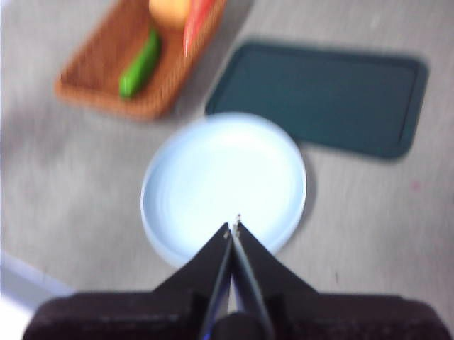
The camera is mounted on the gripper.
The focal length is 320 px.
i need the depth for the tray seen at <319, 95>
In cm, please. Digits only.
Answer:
43
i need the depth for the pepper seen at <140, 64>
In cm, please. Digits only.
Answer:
48
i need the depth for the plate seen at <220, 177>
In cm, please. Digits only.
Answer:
41
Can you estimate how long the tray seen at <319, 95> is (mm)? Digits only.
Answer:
267
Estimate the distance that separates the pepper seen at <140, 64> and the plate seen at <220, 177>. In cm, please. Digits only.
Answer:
22
